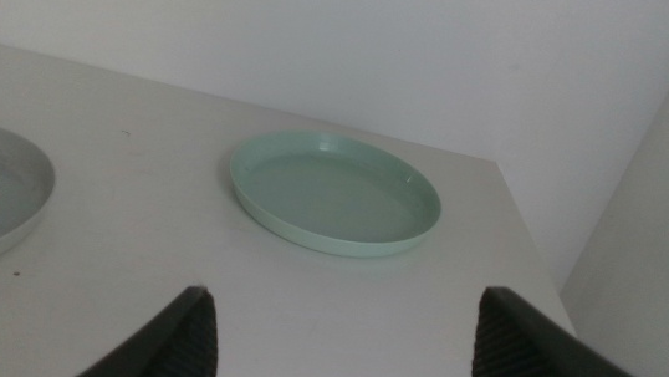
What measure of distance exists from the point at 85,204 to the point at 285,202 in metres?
0.16

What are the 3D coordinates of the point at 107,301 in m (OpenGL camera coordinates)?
(-0.134, -0.067, -0.329)

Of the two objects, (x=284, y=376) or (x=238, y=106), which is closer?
(x=284, y=376)

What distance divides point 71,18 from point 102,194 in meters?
0.29

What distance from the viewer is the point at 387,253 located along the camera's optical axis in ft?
1.43

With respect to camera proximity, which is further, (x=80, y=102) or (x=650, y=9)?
(x=650, y=9)

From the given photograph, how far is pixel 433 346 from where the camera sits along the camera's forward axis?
362mm

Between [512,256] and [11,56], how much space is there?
1.846 feet

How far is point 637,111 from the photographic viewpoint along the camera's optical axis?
641 mm

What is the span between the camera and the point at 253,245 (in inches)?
16.19

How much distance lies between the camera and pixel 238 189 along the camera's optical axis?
44.5 cm

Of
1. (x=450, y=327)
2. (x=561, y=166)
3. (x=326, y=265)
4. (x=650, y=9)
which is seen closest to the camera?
(x=450, y=327)

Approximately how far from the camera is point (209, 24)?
0.60 meters

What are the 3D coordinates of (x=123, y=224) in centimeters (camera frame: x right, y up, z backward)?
(-15.0, -2.6, -39.7)

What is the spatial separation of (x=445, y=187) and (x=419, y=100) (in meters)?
0.12

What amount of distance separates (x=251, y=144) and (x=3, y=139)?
0.664 feet

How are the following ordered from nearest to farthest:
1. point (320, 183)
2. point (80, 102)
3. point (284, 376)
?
point (284, 376) → point (320, 183) → point (80, 102)

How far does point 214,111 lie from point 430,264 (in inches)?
11.89

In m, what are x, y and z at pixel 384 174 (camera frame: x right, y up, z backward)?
(0.050, 0.014, -0.558)

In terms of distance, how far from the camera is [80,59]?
24.85 inches

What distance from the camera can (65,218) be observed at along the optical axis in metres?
0.39

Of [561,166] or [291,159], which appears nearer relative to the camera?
[291,159]

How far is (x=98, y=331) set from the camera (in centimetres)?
30.8
